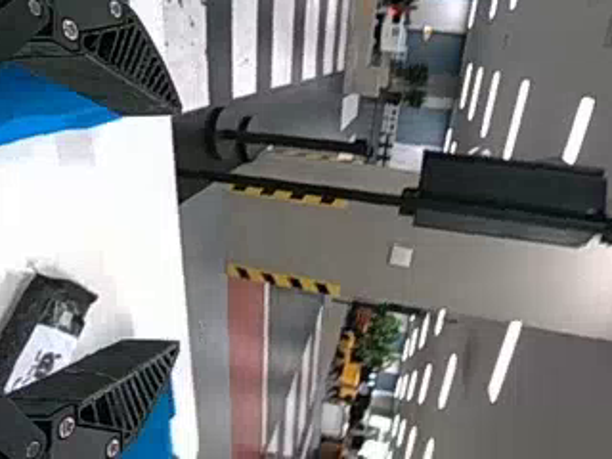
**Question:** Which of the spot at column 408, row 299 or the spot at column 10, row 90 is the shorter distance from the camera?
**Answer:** The spot at column 10, row 90 is closer.

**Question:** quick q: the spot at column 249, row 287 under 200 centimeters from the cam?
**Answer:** no

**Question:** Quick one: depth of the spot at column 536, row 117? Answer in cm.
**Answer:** About 518 centimeters from the camera.

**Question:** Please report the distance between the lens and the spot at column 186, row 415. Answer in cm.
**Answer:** The spot at column 186, row 415 sits about 84 centimeters away.

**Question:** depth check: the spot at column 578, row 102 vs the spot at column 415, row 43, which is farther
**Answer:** Probably the spot at column 415, row 43.

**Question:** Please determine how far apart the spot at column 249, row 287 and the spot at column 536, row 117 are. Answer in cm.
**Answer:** My estimate is 431 centimeters.

